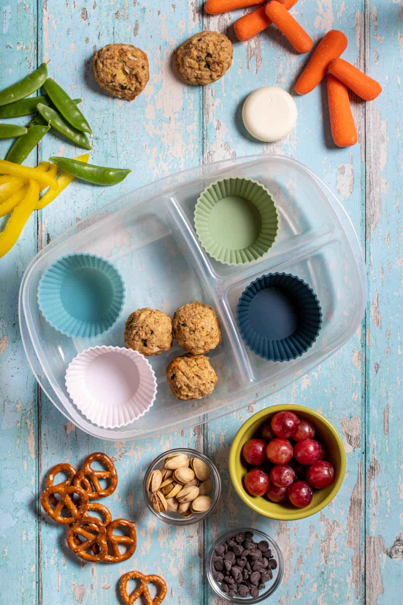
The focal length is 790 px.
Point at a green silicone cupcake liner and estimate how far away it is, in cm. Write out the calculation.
Position in the image: (236, 220)
Endpoints: (228, 178), (244, 264)
Size in pixels = √((244 − 228)² + (264 − 178)²) = 87 px
Real size ≈ 6.8 cm
Depth = focal length × real size ÷ size in pixels = 790 × 6.8 ÷ 87 = 61.7 cm
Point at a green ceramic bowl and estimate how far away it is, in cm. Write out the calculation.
Position in the image: (330, 456)
Endpoints: (231, 480), (344, 447)
Size in pixels = √((344 − 231)² + (480 − 447)²) = 118 px
Real size ≈ 8.8 cm
Depth = focal length × real size ÷ size in pixels = 790 × 8.8 ÷ 118 = 58.9 cm
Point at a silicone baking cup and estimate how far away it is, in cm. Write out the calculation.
Position in the image: (110, 385)
Endpoints: (66, 372), (154, 399)
Size in pixels = √((154 − 66)² + (399 − 372)²) = 92 px
Real size ≈ 7.1 cm
Depth = focal length × real size ÷ size in pixels = 790 × 7.1 ÷ 92 = 61.0 cm
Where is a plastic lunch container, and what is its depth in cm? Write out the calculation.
Position in the image: (197, 276)
Endpoints: (26, 349), (354, 233)
Size in pixels = √((354 − 26)² + (349 − 233)²) = 348 px
Real size ≈ 27.5 cm
Depth = focal length × real size ÷ size in pixels = 790 × 27.5 ÷ 348 = 62.4 cm
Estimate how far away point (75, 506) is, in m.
0.623
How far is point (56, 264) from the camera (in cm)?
60.0
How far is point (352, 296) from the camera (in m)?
0.624
